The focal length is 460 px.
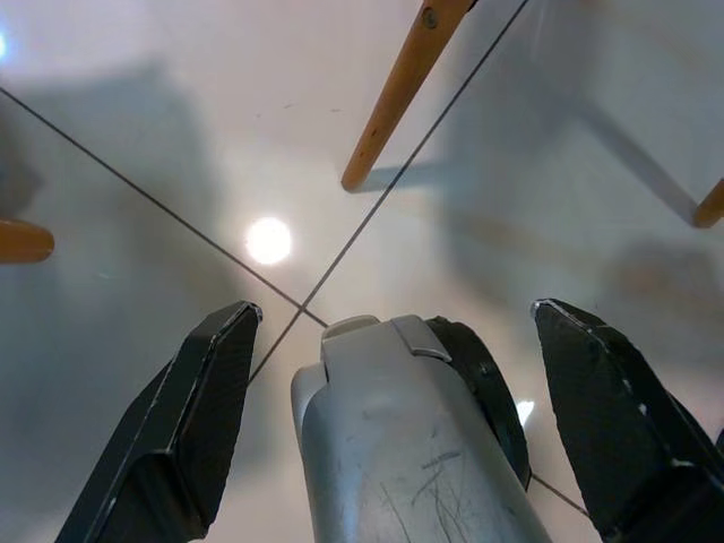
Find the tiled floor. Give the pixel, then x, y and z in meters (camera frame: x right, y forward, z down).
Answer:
(136, 125), at (-0.256, 0.514, -0.162)

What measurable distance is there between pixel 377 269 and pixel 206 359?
41.4 cm

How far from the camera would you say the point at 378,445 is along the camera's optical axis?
0.470ft

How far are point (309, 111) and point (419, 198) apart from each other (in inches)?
6.09

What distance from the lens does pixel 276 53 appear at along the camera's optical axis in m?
0.518

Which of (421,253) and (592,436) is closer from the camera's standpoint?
(592,436)

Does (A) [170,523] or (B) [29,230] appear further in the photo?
(B) [29,230]

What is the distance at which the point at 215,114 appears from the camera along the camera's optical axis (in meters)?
0.513

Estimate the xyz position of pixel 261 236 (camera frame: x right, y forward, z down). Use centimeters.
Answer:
(-11.2, 49.9, -3.6)

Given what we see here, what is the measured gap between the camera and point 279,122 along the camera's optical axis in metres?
0.508

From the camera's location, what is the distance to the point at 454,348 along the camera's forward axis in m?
0.208

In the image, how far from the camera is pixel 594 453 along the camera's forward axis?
0.084m

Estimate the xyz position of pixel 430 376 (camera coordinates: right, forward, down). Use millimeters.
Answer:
(24, 173, 40)

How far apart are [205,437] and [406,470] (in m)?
0.075

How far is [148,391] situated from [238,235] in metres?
0.439

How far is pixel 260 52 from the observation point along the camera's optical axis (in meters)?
0.519

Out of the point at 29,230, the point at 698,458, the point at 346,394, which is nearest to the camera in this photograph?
the point at 698,458

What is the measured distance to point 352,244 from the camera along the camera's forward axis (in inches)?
19.56
